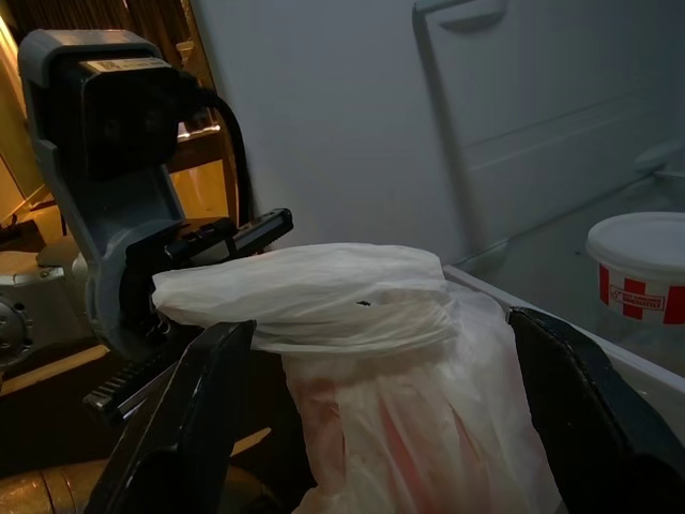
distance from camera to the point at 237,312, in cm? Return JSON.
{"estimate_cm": 12.6}
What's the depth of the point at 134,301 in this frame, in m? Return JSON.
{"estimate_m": 0.161}
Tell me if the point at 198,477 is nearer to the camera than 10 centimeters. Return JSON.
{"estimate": true}
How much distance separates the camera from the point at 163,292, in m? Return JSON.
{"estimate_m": 0.135}
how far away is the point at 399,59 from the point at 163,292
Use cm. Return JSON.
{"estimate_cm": 23.8}
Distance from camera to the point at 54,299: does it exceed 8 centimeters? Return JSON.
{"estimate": true}
